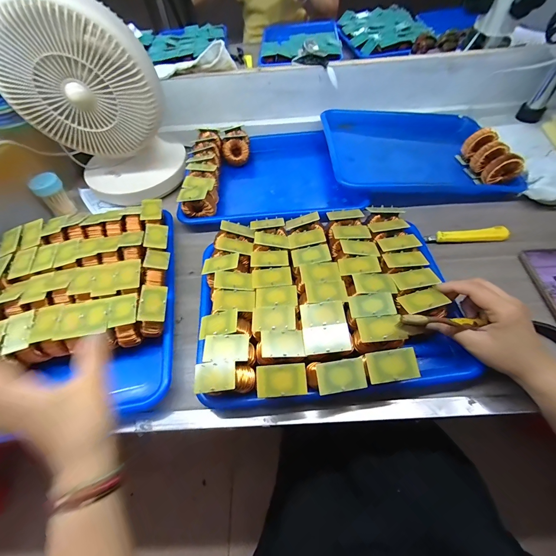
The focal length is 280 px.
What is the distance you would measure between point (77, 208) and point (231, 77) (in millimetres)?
392

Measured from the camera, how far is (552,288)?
0.385 m

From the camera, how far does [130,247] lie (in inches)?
16.11

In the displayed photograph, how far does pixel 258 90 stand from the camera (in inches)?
22.73

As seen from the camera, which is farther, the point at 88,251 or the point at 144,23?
the point at 144,23

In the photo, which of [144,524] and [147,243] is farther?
[144,524]

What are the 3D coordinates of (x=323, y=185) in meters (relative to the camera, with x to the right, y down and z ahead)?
(0.088, -0.180, 0.550)

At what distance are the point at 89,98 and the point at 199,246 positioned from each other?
0.253 meters

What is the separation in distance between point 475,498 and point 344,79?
0.700 metres

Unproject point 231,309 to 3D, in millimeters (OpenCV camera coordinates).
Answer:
(-56, 38, 337)

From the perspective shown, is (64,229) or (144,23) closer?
(64,229)

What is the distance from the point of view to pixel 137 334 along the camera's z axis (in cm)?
35.6

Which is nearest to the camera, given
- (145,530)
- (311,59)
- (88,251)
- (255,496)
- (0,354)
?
(0,354)

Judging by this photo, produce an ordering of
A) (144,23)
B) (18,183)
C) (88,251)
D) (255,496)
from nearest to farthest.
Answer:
(88,251) → (18,183) → (255,496) → (144,23)

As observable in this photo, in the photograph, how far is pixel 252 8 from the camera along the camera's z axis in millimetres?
995

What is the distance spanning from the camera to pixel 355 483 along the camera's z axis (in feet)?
1.284

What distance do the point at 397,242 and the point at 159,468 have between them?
92.5cm

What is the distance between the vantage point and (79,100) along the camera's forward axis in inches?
15.66

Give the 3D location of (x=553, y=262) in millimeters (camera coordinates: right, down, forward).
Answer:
(399, -22, 409)

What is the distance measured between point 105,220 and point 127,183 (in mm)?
129

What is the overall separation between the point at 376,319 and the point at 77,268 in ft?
1.315

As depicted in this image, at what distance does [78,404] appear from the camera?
0.231 m

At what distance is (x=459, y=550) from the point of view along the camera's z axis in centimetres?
32.1
